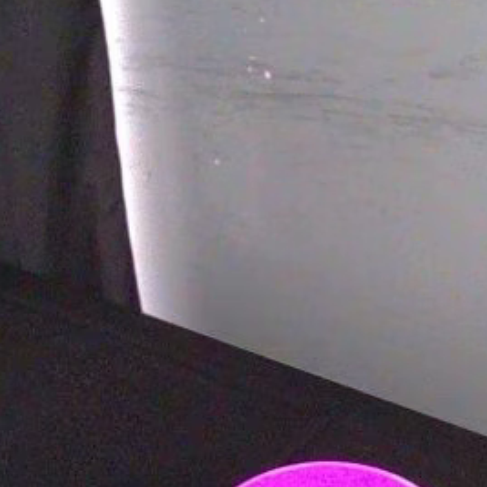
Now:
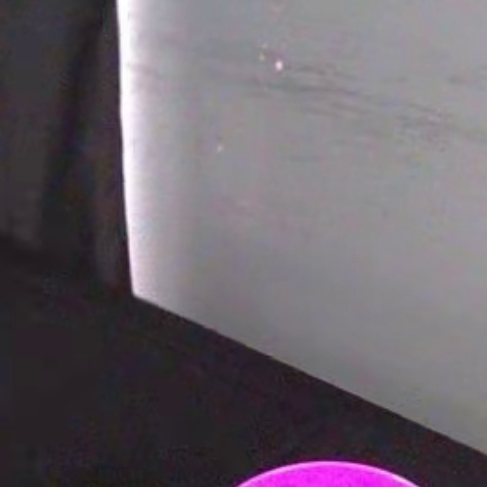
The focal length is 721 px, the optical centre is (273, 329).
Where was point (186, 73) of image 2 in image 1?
[177, 91]
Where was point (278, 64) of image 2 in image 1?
[266, 74]
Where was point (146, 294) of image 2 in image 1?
[154, 311]
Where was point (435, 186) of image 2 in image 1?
[430, 181]
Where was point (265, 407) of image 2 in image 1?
[272, 410]
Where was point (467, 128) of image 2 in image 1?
[457, 120]
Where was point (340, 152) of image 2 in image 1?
[333, 155]
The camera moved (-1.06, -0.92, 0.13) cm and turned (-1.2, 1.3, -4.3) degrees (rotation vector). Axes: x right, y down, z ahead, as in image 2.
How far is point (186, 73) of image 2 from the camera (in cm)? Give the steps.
Match in image 1: (177, 91)
Lens distortion: small
Corrected for the turn = (177, 91) rotated by (1.2, -1.3, 4.3) degrees = (178, 66)
Disparity in x = 178 - 186 = -8 px, too small to triangulate
Depth ≈ 93.0 cm
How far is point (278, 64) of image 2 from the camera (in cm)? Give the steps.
Match in image 1: (266, 74)
Lens distortion: small
Corrected for the turn = (266, 74) rotated by (1.2, -1.3, 4.3) degrees = (269, 56)
Disparity in x = 269 - 278 = -9 px, too small to triangulate
Depth ≈ 83.6 cm
